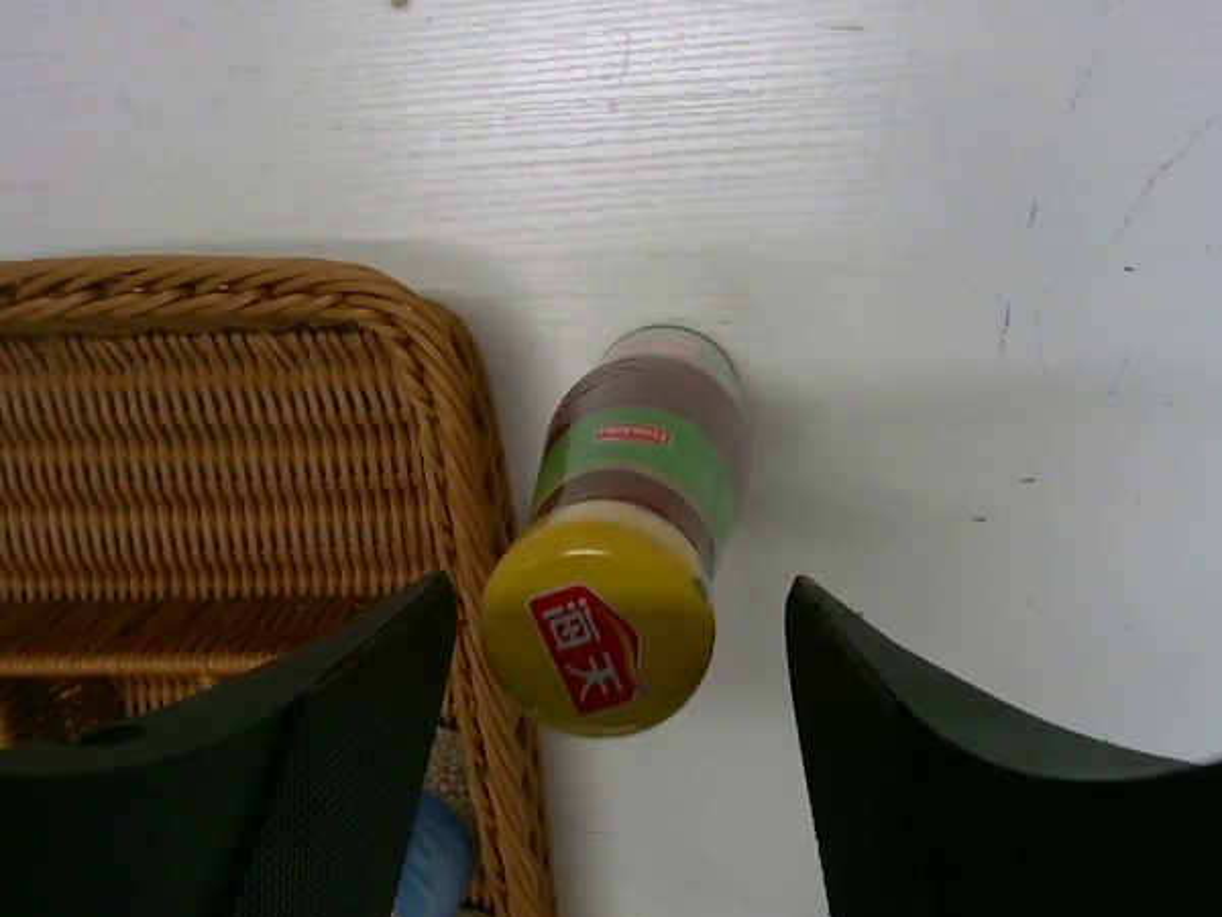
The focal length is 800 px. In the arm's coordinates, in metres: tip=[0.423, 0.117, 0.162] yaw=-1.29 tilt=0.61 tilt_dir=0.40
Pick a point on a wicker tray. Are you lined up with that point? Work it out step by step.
Wicker tray: at (251, 443)
Spot straight below the gripper: (618, 589)
Error right in the picture ≈ -0.155 m
Error up in the picture ≈ -0.004 m
Picture right, in the arm's axes = (cos(yaw), sin(yaw)) = (cos(-1.29), sin(-1.29)) = (0.277, -0.961)
Picture up, in the arm's axes = (-sin(yaw), cos(yaw)) = (0.961, 0.277)
Move = error right × picture right + error up × picture up = -0.155 × (0.277, -0.961) + (-0.004) × (0.961, 0.277) = (-0.047, 0.148) m
Goal = tip + move = (0.423, 0.117) + (-0.047, 0.148) = (0.376, 0.265) m
Length of the move = √((-0.047)² + 0.148²) = 0.155 m
Lined up (within 0.02 m)? 0.155 ≥ 0.02, so no
